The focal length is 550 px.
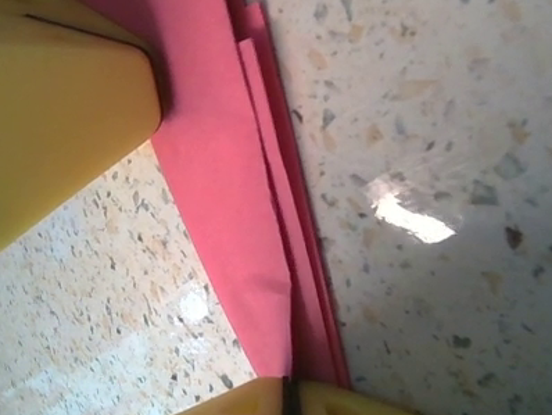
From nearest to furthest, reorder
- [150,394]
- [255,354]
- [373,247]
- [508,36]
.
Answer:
[508,36] → [373,247] → [255,354] → [150,394]

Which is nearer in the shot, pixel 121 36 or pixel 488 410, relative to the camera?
pixel 488 410

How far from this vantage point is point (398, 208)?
0.228 ft

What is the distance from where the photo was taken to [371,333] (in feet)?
0.260

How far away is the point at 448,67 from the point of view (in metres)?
0.059

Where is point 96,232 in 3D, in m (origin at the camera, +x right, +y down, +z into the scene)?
(-0.046, 0.006, 0.141)

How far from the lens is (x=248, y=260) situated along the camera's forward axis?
0.093 m

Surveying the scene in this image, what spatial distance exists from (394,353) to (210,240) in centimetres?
4.0

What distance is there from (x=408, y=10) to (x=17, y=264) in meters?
0.185

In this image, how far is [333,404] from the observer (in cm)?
8.0

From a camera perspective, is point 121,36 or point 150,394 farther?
point 150,394

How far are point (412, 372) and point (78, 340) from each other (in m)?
0.131

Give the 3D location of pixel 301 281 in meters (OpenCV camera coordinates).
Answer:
(0.004, 0.011, 0.084)

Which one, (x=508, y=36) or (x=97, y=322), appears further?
(x=97, y=322)

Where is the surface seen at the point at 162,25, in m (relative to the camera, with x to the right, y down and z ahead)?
(-0.019, -0.030, 0.090)

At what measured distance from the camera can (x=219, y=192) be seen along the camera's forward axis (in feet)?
0.305

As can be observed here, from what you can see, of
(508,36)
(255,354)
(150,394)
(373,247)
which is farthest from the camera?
(150,394)

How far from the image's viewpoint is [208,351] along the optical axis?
115 mm

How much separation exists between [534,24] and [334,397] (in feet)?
0.188

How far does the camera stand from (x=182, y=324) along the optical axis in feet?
0.395

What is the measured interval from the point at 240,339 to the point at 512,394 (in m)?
0.051

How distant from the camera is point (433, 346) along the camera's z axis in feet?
0.234
